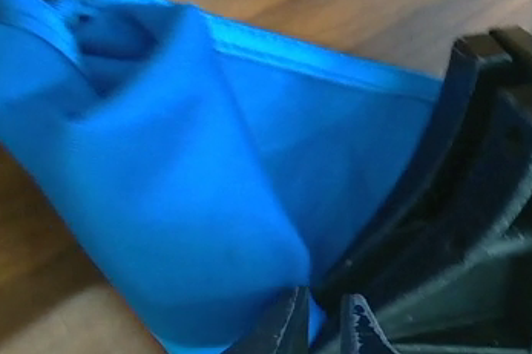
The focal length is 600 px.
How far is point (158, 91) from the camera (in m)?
0.121
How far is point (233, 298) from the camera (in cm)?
14.7
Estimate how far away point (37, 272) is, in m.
0.138
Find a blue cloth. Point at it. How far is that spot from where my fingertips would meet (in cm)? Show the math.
Where the fingertips would meet: pixel (323, 304), depth ≈ 14.8 cm
Blue cloth: pixel (212, 154), depth ≈ 13.2 cm
Ahead = object depth - fingertip depth = 13.2 - 14.8 = -1.6 cm
Right of the fingertips ≈ -2.4 cm
Down from the fingertips ≈ -3.6 cm
Total distance = √(ahead² + right² + down²) = √((-1.6)² + (-2.4)² + (-3.6)²) = 4.6 cm
